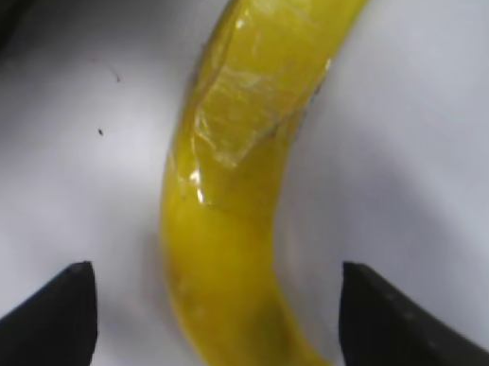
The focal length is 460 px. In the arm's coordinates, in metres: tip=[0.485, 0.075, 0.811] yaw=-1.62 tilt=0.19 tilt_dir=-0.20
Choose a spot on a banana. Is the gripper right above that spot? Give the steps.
Banana: pixel (288, 17)
Spot straight below the gripper: (214, 267)
Offset right in the image ≈ 0.021 m
Offset up in the image ≈ 0.076 m
Image right, in the arm's axes = (cos(yaw), sin(yaw)) = (cos(-1.62), sin(-1.62)) = (-0.049, -0.999)
Image up, in the arm's axes = (-sin(yaw), cos(yaw)) = (0.999, -0.049)
Move = offset right × image right + offset up × image up = 0.021 × (-0.049, -0.999) + 0.076 × (0.999, -0.049) = (0.075, -0.025) m
Goal = tip + move = (0.485, 0.075) + (0.075, -0.025) = (0.560, 0.050) m
Distance to move = √(0.075² + (-0.025)²) = 0.079 m
Lined up (within 0.02 m)? 0.079 ≥ 0.02, so no
